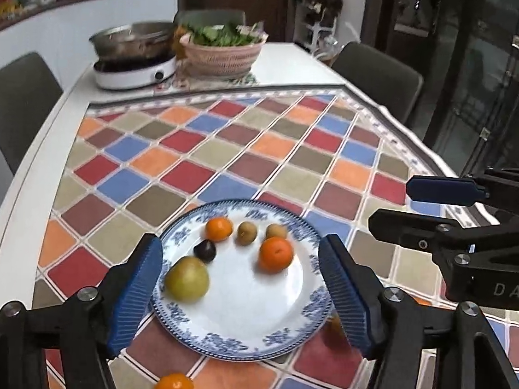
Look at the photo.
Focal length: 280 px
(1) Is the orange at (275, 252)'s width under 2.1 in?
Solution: Yep.
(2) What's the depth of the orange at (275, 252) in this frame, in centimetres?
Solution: It's about 30 cm away.
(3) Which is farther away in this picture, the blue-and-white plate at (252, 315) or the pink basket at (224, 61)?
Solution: Probably the pink basket.
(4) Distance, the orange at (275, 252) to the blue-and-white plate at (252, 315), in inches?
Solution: Around 3 in, point to point.
